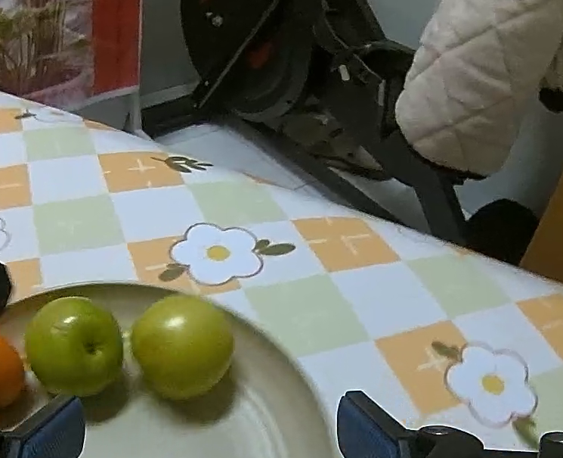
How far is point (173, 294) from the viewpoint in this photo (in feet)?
0.912

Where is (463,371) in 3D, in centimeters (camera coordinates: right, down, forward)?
(10.3, 7.7, 29.6)

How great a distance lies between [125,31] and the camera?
3.491 feet

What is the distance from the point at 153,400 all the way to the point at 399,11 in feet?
3.901

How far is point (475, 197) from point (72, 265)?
1021mm

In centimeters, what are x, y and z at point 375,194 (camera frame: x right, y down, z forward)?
(21.7, -7.9, 128.7)

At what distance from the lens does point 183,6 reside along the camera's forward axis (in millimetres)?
1352

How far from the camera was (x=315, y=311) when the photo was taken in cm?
31.8

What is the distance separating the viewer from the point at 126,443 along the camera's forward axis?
23.2 centimetres

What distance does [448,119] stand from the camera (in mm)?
665

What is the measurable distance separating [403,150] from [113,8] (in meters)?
0.616

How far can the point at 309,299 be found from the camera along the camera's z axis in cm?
32.6

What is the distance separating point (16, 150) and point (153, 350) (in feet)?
0.867

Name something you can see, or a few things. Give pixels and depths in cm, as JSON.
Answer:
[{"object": "plate", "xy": [298, 423], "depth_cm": 23.8}, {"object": "desk", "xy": [86, 211], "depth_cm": 36.3}]

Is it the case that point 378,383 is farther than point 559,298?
No

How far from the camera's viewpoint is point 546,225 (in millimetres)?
510

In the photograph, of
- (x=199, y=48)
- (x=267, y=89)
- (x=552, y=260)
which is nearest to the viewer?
(x=552, y=260)

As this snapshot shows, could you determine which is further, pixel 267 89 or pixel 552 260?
pixel 267 89
